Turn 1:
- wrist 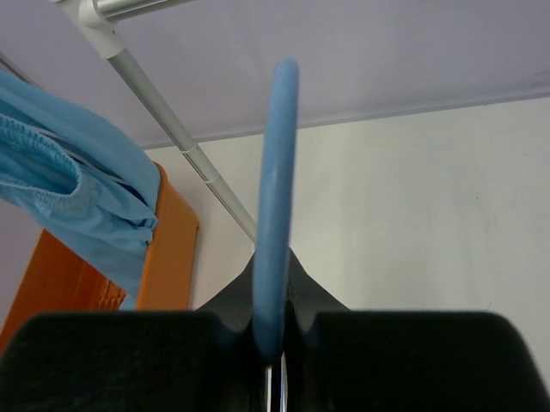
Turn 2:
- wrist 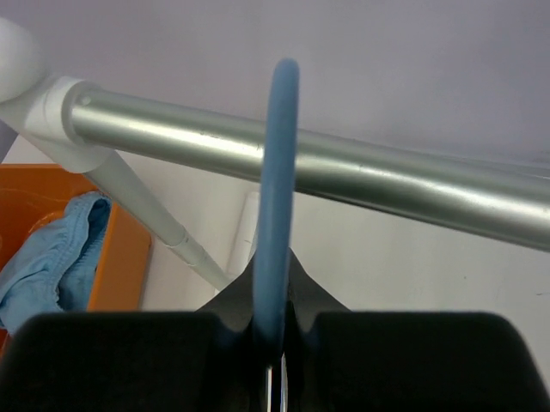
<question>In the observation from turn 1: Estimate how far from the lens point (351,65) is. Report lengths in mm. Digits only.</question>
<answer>651</answer>
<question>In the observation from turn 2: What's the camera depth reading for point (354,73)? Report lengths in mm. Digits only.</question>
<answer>509</answer>
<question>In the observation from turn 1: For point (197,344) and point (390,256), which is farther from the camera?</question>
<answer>point (390,256)</answer>
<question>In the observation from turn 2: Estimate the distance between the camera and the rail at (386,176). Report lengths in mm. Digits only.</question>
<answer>95</answer>
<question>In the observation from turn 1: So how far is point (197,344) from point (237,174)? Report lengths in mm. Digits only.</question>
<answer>764</answer>
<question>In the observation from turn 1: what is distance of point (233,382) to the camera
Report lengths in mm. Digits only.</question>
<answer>47</answer>
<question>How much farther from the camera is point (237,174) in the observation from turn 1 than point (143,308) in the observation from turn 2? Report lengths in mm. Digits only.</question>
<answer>217</answer>
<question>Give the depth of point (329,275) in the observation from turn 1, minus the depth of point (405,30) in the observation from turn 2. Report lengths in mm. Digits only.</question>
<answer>163</answer>
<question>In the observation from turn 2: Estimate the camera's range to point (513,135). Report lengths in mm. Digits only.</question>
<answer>561</answer>
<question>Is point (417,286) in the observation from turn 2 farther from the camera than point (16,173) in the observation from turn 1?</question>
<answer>yep</answer>
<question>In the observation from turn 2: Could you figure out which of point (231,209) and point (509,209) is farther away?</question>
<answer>point (231,209)</answer>
